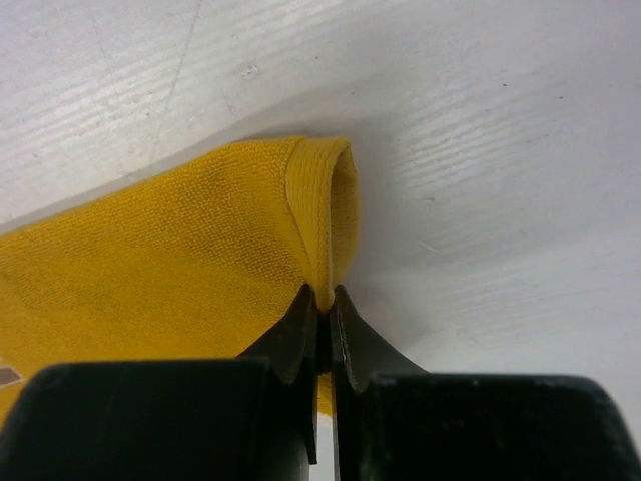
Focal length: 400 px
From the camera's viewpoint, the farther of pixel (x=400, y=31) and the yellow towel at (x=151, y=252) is the yellow towel at (x=151, y=252).
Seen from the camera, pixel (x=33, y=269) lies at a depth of 161 millimeters.
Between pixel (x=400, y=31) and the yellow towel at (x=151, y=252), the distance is 118 millimeters.
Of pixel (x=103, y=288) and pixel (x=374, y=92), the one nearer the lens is pixel (x=374, y=92).
